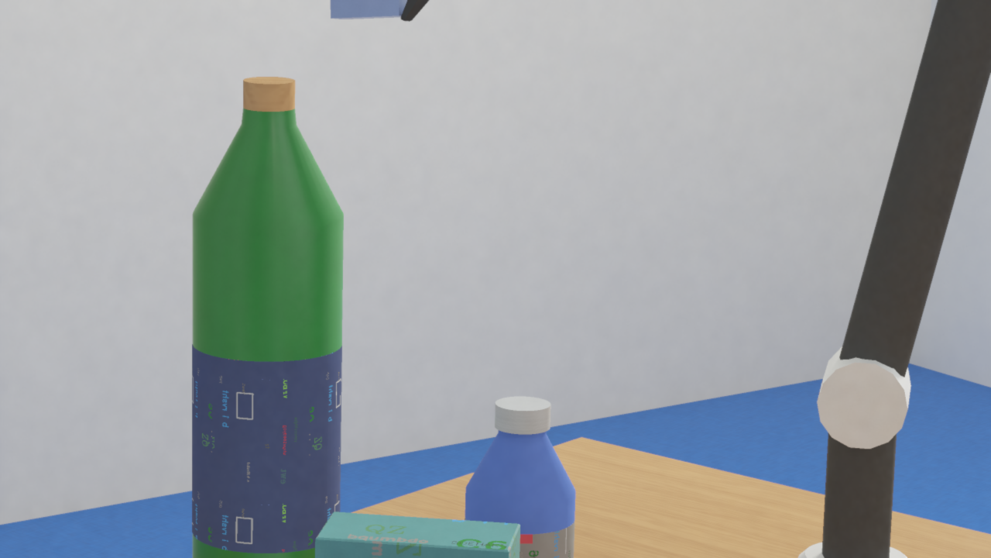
Prompt: Is it the case that point <298, 416> lies farther from the camera than point <81, 325>? True or false?
Response: False

Prompt: Is it the case that point <84, 158> lies farther from the camera than the bottle at <525, 481>? True or false?
Response: True

Prompt: Is it the case that point <303, 525> lies farther from the camera than point <837, 118>? True or false?
Response: False

Prompt: Is it the case that point <344, 481> lies farther from the camera than point <312, 367>? True or false?
Response: True

Prompt: I'm wondering how far the bottle at <525, 481> is from point <84, 158>. Measure in m.
Response: Approx. 3.28 meters

Prompt: Estimate, in the real 3D scene, the distance from point <303, 525> to point <344, 481>. Measure in m.
Response: Approx. 3.40 meters

